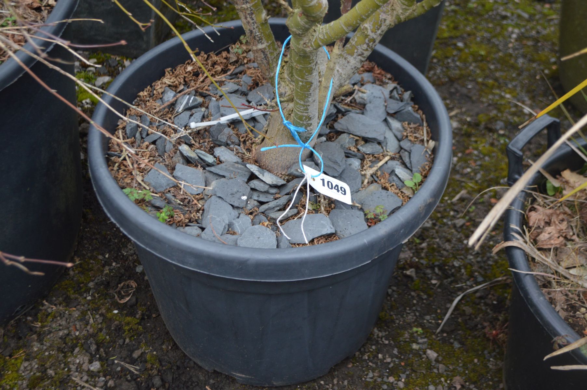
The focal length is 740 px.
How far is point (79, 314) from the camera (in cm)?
116.3
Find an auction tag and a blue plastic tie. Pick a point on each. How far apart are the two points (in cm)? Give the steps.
Auction tag: at (328, 186), depth: about 98.0 cm
Blue plastic tie: at (297, 128), depth: about 99.1 cm
Gap across the image: about 8.8 cm
Depth gap = 99.1 - 98.0 = 1.1 cm
Total distance = sqrt(gap across the image^2 + depth gap^2) = sqrt(8.8^2 + 1.1^2) = 8.9 cm
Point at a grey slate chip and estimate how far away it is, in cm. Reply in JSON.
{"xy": [309, 228], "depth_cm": 94.6}
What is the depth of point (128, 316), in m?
1.17
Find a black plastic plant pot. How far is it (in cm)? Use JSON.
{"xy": [267, 285], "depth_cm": 89.1}
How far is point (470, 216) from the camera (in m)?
1.36
